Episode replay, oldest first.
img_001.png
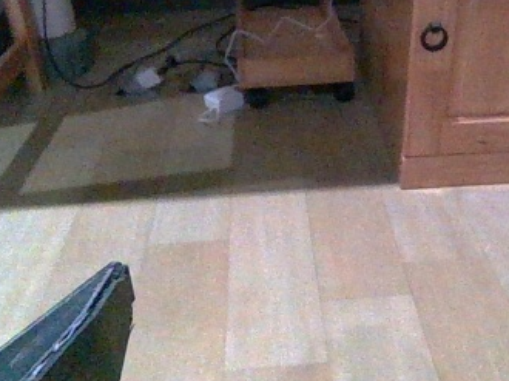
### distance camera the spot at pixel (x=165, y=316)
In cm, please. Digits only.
86.5

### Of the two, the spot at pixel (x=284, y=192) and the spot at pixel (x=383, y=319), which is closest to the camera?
spot at pixel (x=383, y=319)

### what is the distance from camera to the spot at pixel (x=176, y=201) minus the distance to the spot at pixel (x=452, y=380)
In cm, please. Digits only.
35.3

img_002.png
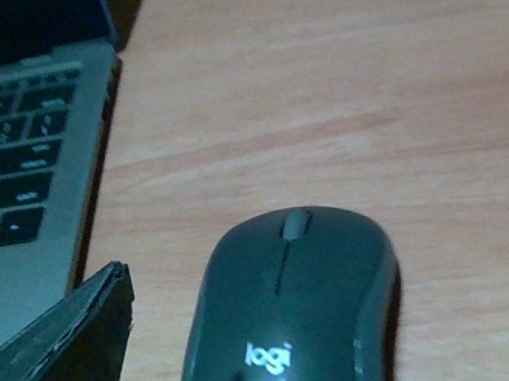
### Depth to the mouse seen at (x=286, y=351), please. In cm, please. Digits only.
16.8

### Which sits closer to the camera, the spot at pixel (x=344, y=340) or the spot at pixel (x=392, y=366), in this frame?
spot at pixel (x=344, y=340)

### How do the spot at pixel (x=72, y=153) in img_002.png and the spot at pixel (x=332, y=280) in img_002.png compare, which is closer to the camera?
spot at pixel (x=332, y=280) in img_002.png

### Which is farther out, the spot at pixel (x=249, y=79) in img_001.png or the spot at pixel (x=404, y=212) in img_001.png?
spot at pixel (x=249, y=79) in img_001.png

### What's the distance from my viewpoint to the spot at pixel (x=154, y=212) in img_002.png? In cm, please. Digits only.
26.6

